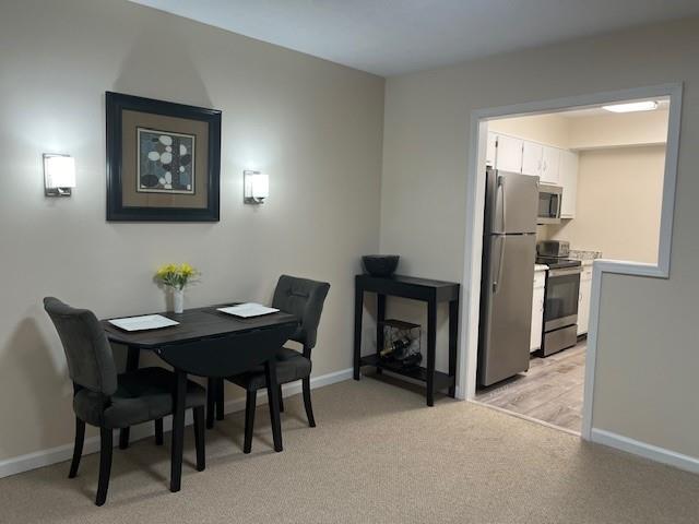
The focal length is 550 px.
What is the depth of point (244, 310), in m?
3.211
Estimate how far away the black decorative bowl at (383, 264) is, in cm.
416.4
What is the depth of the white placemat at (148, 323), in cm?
281.2
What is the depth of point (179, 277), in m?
3.098
